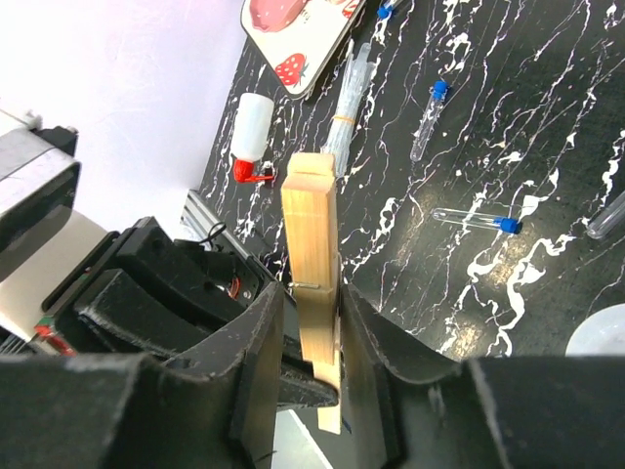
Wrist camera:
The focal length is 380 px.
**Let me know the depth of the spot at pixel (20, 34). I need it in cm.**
62.9

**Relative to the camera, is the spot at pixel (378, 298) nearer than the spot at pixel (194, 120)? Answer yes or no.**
Yes.

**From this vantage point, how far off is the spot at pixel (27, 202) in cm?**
13.2

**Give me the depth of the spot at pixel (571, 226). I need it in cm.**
31.2

